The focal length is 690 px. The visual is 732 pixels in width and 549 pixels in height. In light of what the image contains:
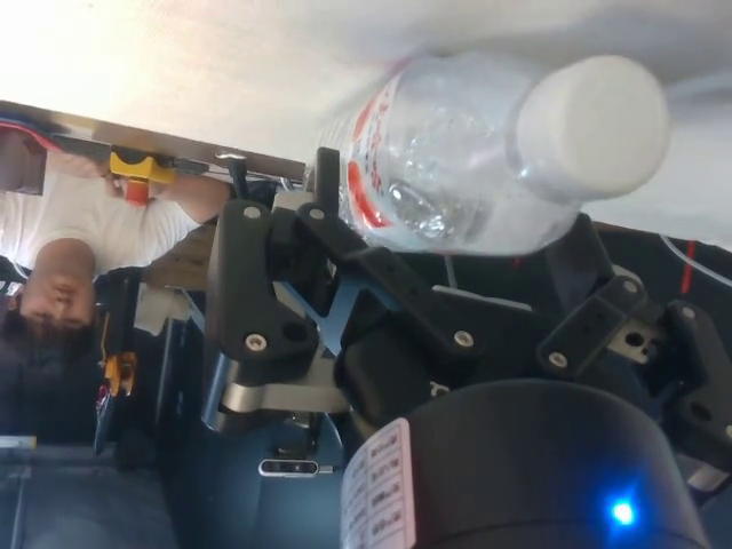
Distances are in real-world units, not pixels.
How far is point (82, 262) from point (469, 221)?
169.8 centimetres

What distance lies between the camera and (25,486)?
3.982m

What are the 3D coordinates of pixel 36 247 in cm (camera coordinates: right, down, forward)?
(-82.9, -9.8, 175.2)

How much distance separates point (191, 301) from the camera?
339.1 cm

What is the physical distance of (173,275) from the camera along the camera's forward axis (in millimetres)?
3301

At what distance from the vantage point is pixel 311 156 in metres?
0.519

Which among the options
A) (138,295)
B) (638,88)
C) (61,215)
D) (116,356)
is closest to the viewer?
(638,88)

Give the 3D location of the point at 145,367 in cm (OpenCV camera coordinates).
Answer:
(-151.4, 55.0, 475.8)

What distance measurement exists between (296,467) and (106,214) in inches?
40.23

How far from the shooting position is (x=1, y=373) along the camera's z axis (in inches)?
159.50

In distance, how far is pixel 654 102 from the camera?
16.0 cm

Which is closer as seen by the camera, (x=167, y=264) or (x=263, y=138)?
(x=263, y=138)

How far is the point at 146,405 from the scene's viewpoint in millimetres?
4807

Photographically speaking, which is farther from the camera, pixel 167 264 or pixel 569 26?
pixel 167 264

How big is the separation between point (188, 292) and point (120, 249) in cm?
161.2

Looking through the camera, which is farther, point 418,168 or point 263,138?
point 263,138

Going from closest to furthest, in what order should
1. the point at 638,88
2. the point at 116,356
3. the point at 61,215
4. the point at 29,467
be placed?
1. the point at 638,88
2. the point at 61,215
3. the point at 116,356
4. the point at 29,467

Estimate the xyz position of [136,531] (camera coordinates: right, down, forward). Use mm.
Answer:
(-1227, 1296, 3720)

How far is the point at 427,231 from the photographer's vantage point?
0.212 metres

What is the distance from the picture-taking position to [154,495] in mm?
4134

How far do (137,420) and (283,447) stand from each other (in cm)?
410.9

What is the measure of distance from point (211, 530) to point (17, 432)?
180.1 cm

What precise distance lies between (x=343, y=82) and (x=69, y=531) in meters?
3.906
